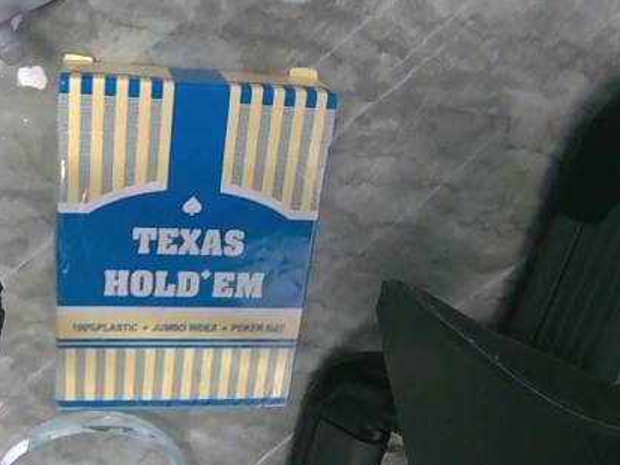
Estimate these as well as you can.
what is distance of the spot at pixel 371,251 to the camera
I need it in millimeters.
201 mm
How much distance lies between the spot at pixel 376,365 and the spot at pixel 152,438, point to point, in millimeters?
74 mm
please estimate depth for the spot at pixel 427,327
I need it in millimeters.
122 mm
